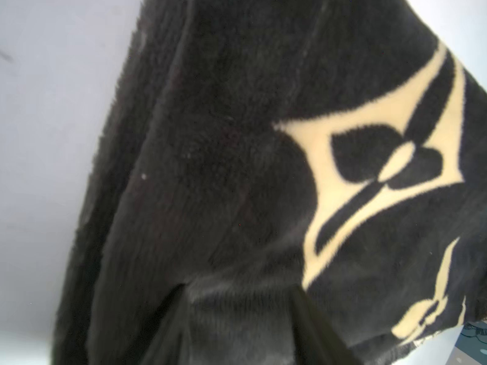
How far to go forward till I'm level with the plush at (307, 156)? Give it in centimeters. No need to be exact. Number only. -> 4
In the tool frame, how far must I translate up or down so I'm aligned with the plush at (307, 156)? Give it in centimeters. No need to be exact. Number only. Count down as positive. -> -5
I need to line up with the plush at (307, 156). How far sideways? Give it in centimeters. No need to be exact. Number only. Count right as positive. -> 3
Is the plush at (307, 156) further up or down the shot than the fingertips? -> up
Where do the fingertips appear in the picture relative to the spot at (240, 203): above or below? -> below
